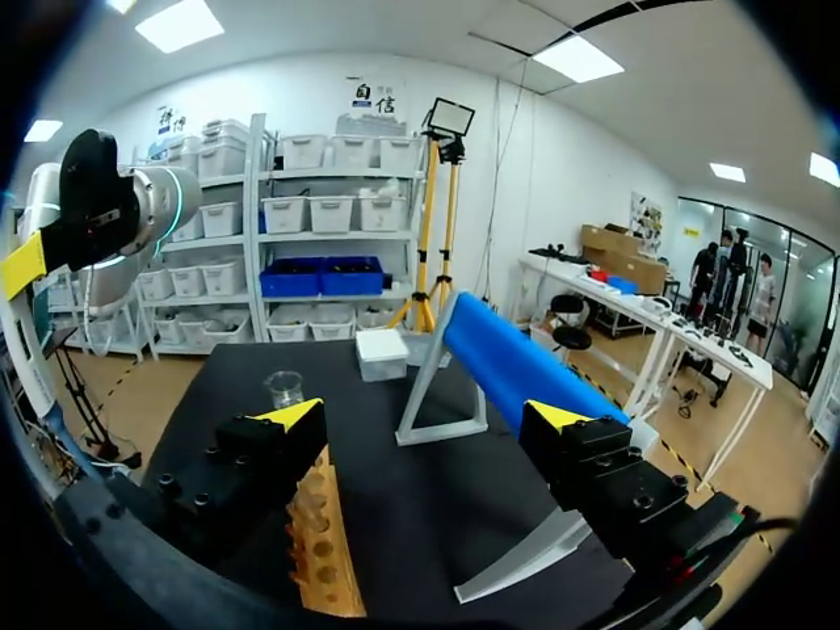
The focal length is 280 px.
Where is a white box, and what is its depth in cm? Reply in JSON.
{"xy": [383, 352], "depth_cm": 59.1}
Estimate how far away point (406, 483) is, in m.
0.349
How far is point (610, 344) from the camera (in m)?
2.510
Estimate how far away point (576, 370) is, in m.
2.064
